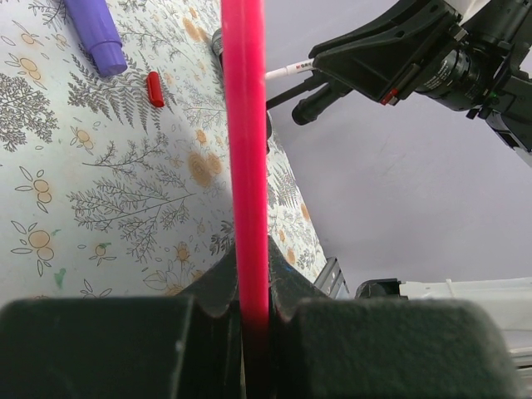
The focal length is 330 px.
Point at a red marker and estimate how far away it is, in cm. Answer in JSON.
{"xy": [154, 82], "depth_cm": 35.6}
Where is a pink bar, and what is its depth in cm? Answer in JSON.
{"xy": [243, 18], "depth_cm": 4.8}
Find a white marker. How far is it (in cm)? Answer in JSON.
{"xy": [300, 66], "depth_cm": 32.4}
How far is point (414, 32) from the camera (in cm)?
29.3
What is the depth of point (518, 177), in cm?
61.7
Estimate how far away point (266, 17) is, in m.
0.763
